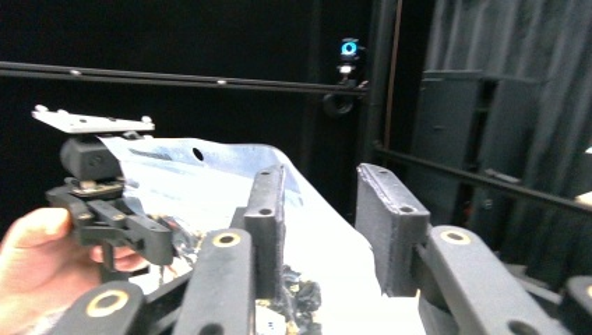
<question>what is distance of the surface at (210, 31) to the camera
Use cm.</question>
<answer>114</answer>
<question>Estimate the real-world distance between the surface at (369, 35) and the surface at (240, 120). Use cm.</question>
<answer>79</answer>
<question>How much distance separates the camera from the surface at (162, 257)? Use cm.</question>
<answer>18</answer>
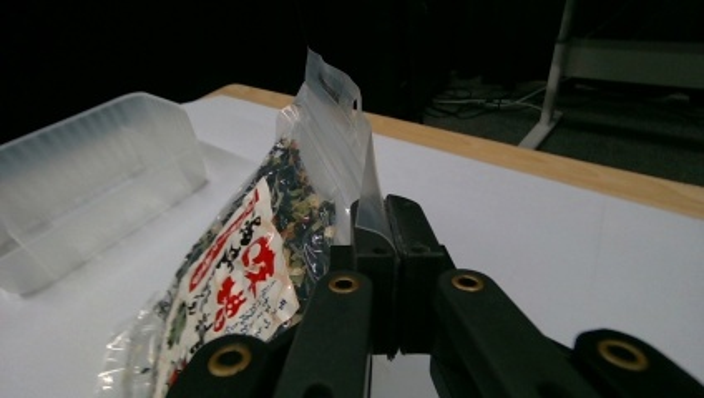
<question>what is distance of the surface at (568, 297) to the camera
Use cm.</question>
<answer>25</answer>
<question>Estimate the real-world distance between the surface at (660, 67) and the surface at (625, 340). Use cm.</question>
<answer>167</answer>
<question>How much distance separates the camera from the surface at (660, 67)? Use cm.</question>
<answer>126</answer>
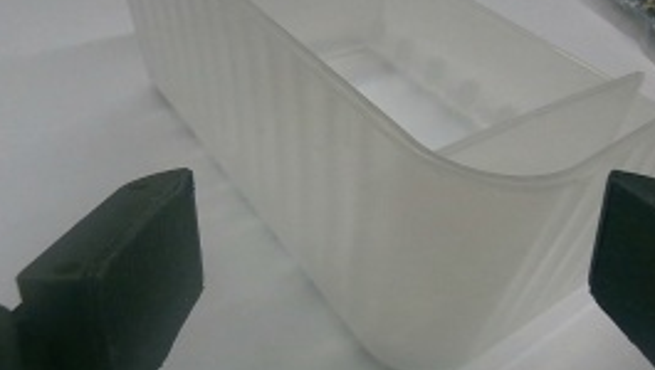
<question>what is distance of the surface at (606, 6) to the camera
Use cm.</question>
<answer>40</answer>
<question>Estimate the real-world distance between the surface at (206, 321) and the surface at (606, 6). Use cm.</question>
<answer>39</answer>
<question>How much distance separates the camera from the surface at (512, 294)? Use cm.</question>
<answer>14</answer>
